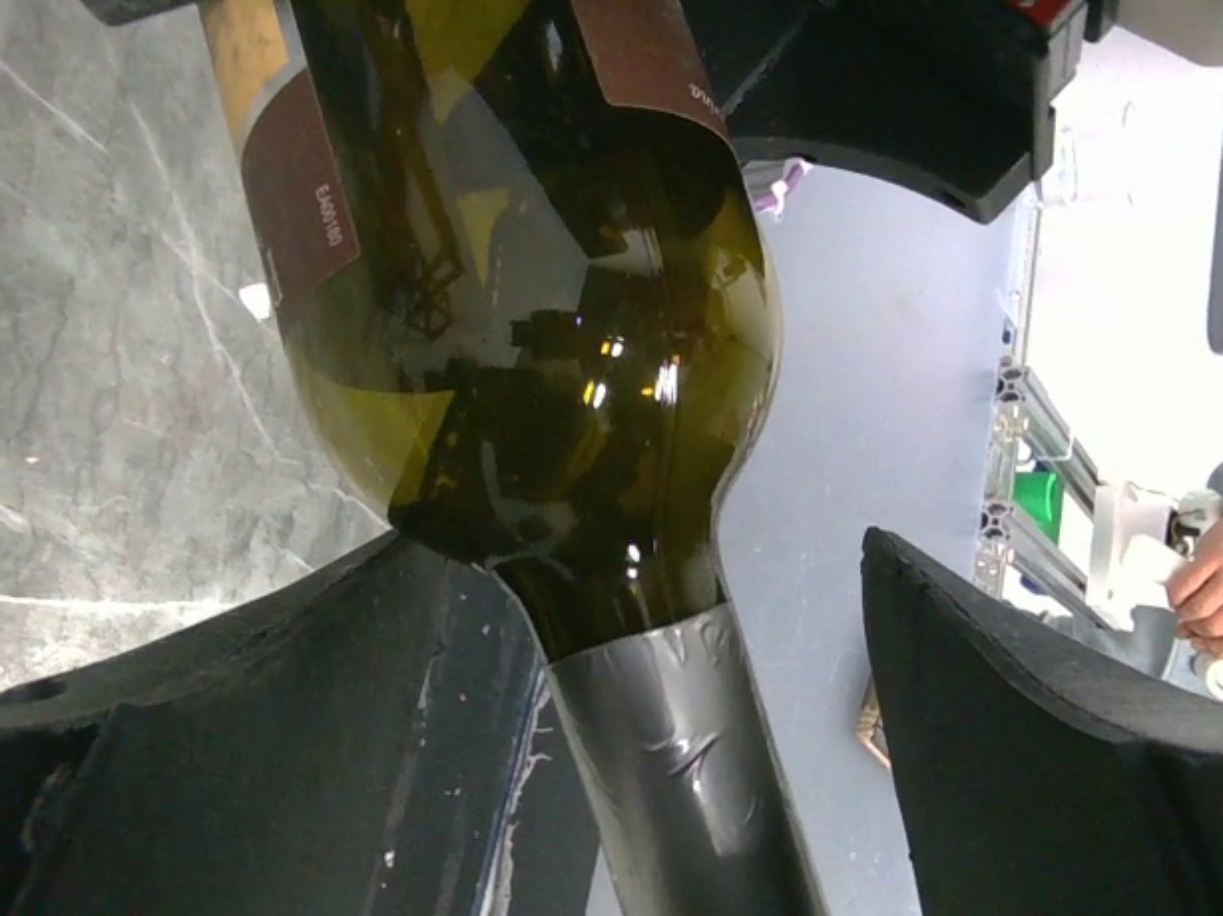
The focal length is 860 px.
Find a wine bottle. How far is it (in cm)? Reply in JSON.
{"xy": [522, 287], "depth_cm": 10.5}
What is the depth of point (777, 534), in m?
0.451
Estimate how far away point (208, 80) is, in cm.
23.1
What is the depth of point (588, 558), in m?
0.109
